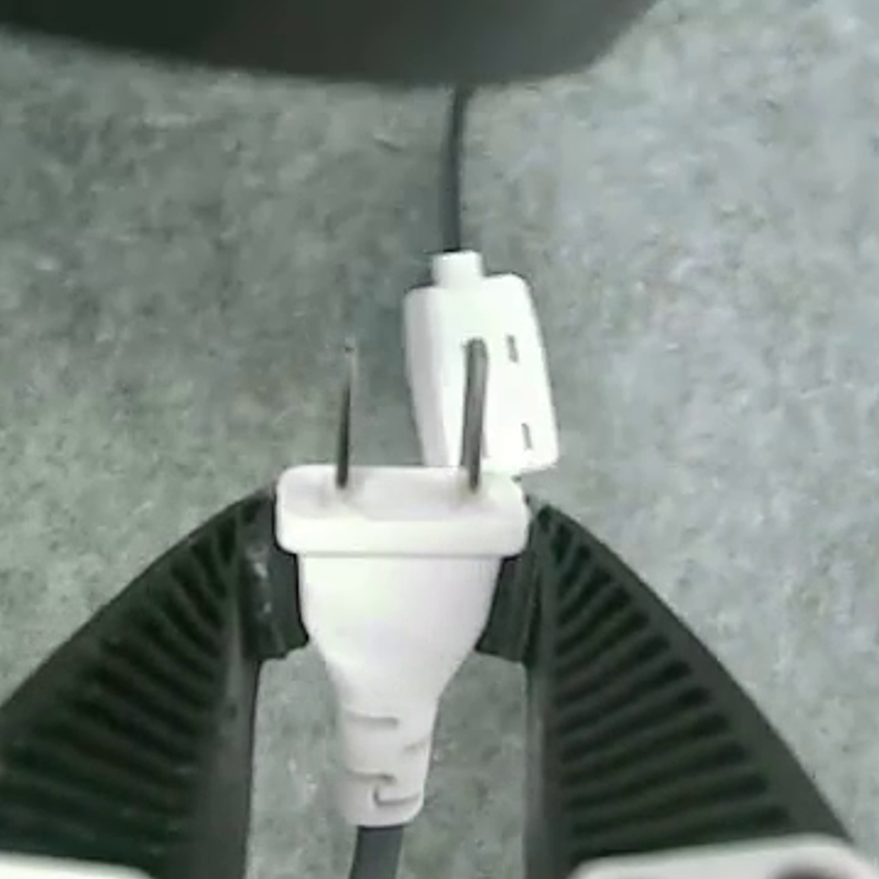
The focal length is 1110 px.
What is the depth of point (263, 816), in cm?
27.1
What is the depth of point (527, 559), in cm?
12.3
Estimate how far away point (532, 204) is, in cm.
30.2
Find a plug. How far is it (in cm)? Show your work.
Location: (468, 304)
Edge pixels: (410, 375), (545, 354)
Apparent size = √((545 − 410)² + (375 − 354)²) = 137 px
True size ≈ 3.5 cm
Depth = focal length × true size / apparent size = 1110 × 3.5 / 137 = 28.4 cm
